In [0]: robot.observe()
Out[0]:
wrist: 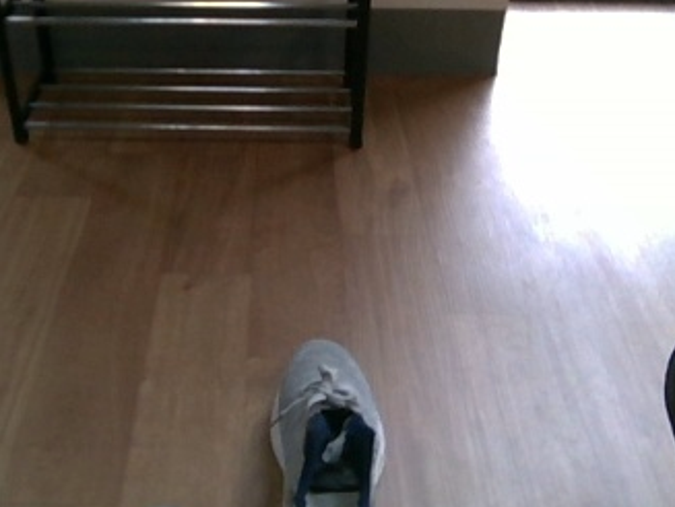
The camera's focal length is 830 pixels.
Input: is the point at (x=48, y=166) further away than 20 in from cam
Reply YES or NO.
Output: YES
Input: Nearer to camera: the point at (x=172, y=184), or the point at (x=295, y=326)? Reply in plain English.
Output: The point at (x=295, y=326) is nearer the lens.
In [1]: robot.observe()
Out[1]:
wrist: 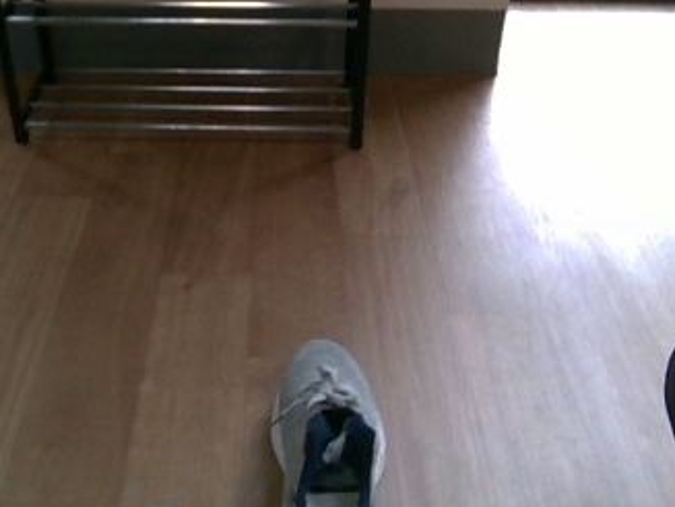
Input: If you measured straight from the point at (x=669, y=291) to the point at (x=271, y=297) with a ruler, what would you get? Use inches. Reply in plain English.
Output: My estimate is 16.8 in.
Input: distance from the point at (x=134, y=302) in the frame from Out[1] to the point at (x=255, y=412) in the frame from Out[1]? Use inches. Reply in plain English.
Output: Estimated: 7.6 in.
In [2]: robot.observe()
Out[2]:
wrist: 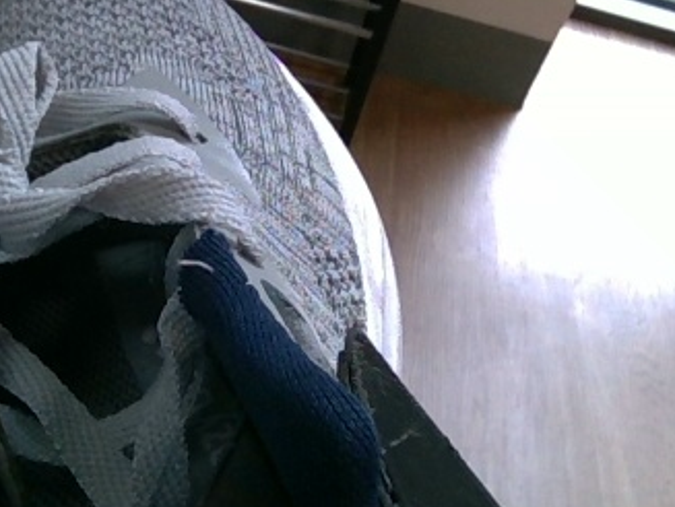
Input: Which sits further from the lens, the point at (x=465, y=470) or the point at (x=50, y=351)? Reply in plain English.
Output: My answer is the point at (x=50, y=351).
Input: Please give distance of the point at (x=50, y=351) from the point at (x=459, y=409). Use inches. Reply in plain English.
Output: Approximately 27.9 in.
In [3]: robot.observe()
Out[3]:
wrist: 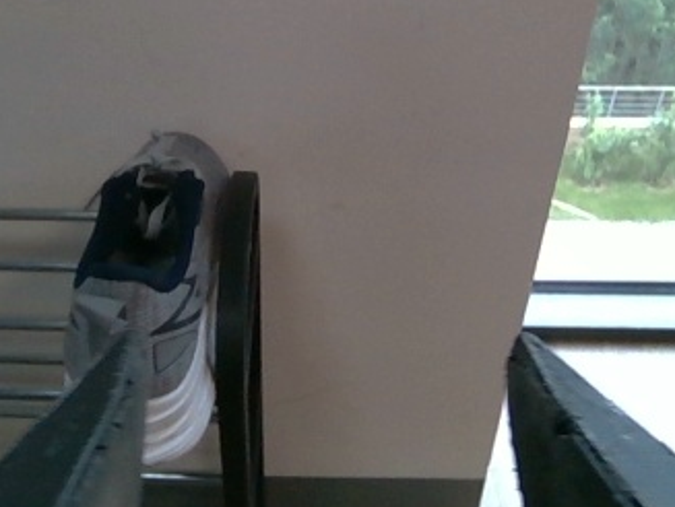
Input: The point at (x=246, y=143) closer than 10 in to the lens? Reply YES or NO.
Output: NO
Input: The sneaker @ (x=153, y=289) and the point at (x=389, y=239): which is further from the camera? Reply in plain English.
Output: Looks like the point at (x=389, y=239).
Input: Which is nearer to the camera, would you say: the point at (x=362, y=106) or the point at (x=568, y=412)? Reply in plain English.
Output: That would be the point at (x=568, y=412).
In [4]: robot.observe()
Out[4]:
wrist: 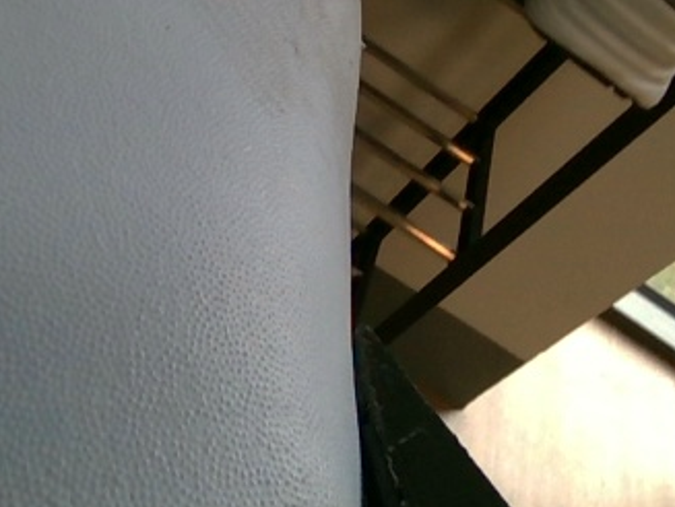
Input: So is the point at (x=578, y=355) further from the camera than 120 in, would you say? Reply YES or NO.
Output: NO
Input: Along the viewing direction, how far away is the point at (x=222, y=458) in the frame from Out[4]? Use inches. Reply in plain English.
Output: Estimated at 2.5 in.
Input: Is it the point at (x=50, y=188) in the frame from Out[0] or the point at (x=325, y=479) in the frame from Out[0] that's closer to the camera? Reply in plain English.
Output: The point at (x=325, y=479) in the frame from Out[0], I think.
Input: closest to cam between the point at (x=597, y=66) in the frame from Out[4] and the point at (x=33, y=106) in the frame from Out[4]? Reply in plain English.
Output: The point at (x=33, y=106) in the frame from Out[4] is nearer.
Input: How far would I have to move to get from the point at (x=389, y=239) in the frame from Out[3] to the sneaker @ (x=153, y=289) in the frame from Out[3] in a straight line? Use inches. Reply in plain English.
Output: About 12.3 in.
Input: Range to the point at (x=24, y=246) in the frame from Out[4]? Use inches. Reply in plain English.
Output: Roughly 2.4 in from the viewpoint.
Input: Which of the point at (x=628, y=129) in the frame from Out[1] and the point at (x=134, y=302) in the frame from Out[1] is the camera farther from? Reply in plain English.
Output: The point at (x=628, y=129) in the frame from Out[1] sits farther back.
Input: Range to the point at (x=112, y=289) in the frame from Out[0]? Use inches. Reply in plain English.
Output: 34.0 in, roughly.
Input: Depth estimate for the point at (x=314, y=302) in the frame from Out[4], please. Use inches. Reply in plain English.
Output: The depth is 3.0 in.
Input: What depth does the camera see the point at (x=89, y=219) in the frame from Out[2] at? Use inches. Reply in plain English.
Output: It's about 4.3 in away.
